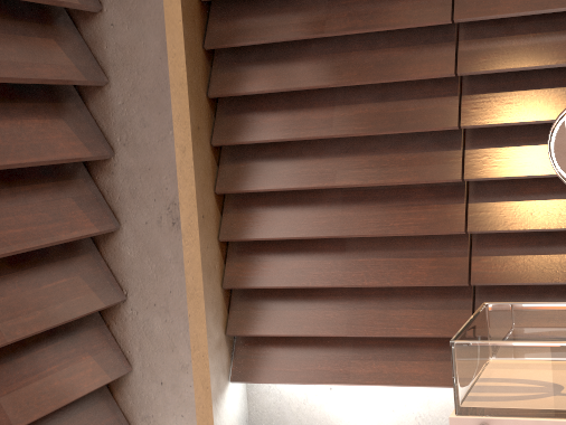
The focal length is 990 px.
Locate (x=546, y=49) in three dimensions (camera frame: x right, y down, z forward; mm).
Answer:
(918, -567, 3435)

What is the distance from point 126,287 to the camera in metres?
2.62

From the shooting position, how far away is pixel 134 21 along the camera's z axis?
253 centimetres

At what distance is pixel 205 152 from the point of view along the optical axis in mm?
3856

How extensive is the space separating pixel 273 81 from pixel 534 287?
1.24 metres

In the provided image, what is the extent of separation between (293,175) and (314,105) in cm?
28

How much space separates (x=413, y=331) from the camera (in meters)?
3.68

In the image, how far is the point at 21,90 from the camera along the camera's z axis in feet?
7.80

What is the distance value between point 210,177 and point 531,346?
243 cm

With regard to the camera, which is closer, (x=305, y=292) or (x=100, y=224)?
(x=100, y=224)

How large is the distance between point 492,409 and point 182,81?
1312mm

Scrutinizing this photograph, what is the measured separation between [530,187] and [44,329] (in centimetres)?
196

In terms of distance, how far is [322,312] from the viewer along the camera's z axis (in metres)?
3.84

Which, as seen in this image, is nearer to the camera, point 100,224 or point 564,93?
point 100,224

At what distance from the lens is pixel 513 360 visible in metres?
1.60

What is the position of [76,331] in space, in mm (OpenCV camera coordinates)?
(-521, 300, 2519)

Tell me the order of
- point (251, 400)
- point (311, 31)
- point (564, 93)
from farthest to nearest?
point (251, 400) → point (311, 31) → point (564, 93)

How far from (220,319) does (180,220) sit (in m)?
1.45

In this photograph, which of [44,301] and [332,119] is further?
[332,119]

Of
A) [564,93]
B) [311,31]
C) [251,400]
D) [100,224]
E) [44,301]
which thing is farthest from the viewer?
[251,400]

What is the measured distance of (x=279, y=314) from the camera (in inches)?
154

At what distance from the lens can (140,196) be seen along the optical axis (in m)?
2.58

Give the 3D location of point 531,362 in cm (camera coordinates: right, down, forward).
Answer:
(40, 24, 159)
